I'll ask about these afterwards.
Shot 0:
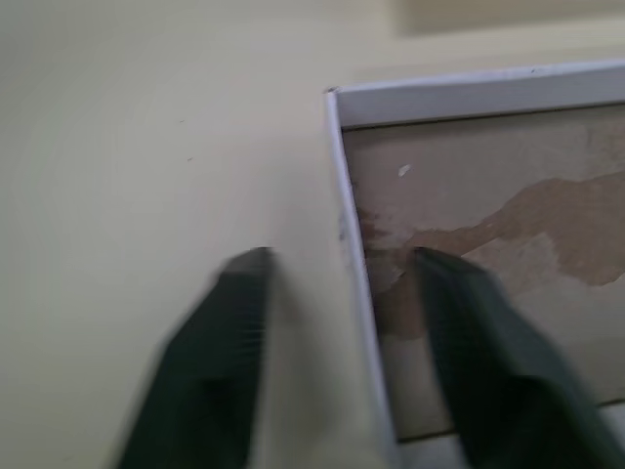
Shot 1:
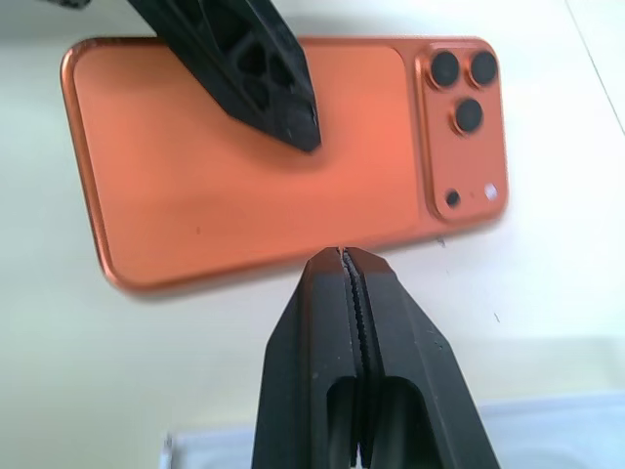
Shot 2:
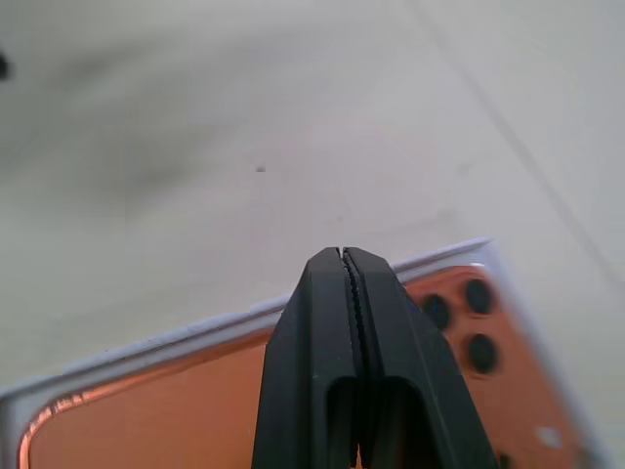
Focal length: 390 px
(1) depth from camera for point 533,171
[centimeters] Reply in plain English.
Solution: About 22.3 centimetres.
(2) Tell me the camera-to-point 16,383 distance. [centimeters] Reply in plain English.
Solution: It's roughly 12.6 centimetres from the lens.
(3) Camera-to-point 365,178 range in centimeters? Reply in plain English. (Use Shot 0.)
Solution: Somewhere near 11.3 centimetres.
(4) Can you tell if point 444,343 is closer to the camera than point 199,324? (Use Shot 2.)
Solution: Yep.
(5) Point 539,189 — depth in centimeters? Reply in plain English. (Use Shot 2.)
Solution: Looks like 21.8 centimetres.
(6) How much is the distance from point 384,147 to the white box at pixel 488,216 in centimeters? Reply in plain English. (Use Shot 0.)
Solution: About 3.7 centimetres.
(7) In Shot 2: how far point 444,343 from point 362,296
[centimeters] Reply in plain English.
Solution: Roughly 1.6 centimetres.
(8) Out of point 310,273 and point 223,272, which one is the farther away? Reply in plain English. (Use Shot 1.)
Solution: Point 223,272 is further.
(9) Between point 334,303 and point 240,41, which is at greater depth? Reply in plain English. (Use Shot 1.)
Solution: I'd go with point 240,41.
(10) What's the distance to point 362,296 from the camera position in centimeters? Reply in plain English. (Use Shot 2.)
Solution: I'd say 7.2 centimetres.
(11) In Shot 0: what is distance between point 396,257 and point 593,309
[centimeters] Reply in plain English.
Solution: Straight line: 5.7 centimetres.
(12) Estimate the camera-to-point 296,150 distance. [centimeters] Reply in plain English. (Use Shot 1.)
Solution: About 13.3 centimetres.
